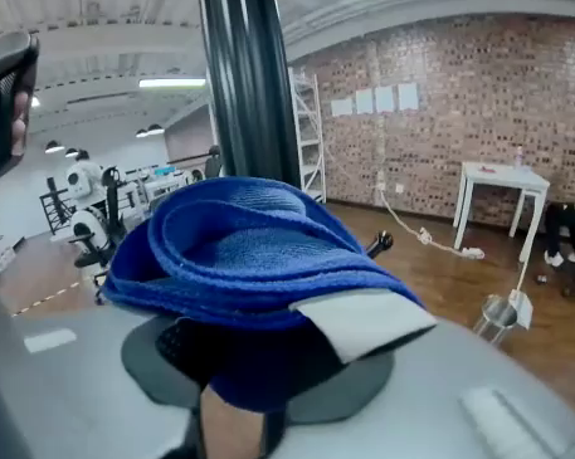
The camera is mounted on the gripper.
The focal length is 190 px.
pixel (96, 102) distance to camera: 2.10 metres
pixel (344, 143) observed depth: 2.31 metres
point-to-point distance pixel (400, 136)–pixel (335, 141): 0.86 metres
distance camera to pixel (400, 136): 1.83 metres
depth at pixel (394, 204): 2.23 metres
